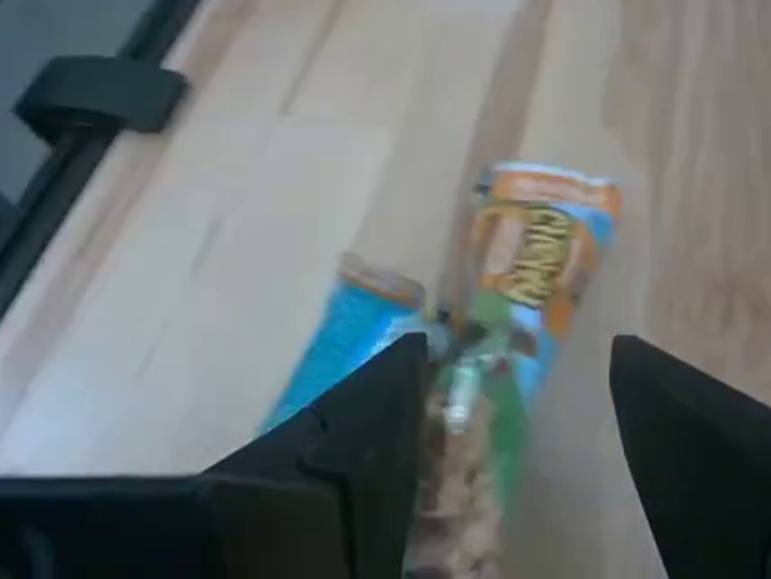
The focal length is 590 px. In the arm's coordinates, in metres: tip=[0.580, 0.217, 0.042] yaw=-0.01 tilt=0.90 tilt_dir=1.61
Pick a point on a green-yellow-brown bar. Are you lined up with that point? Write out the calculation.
Green-yellow-brown bar: pixel (522, 297)
Going straight down, the gripper lands at: (522, 399)
Offset right in the picture ≈ 0.002 m
Offset up in the picture ≈ 0.023 m
Picture right, in the arm's axes = (cos(yaw), sin(yaw)) = (cos(-0.01), sin(-0.01)) = (1.000, -0.010)
Picture up, in the arm's axes = (-sin(yaw), cos(yaw)) = (0.010, 1.000)
Move = offset right × picture right + offset up × picture up = 0.002 × (1.000, -0.010) + 0.023 × (0.010, 1.000) = (0.002, 0.023) m
New position = tip + move = (0.580, 0.217) + (0.002, 0.023) = (0.582, 0.240) m
Length of the move = √(0.002² + 0.023²) = 0.023 m
Lined up (within 0.02 m)? 0.023 ≥ 0.02, so no
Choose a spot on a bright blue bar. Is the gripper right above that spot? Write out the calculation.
Bright blue bar: pixel (337, 350)
Going straight down, the gripper lands at: (522, 399)
Offset right in the picture ≈ -0.044 m
Offset up in the picture ≈ 0.015 m
Picture right, in the arm's axes = (cos(yaw), sin(yaw)) = (cos(-0.01), sin(-0.01)) = (1.000, -0.010)
Picture up, in the arm's axes = (-sin(yaw), cos(yaw)) = (0.010, 1.000)
Move = offset right × picture right + offset up × picture up = -0.044 × (1.000, -0.010) + 0.015 × (0.010, 1.000) = (-0.044, 0.015) m
New position = tip + move = (0.580, 0.217) + (-0.044, 0.015) = (0.536, 0.232) m
Length of the move = √((-0.044)² + 0.015²) = 0.046 m
Lined up (within 0.02 m)? 0.046 ≥ 0.02, so no
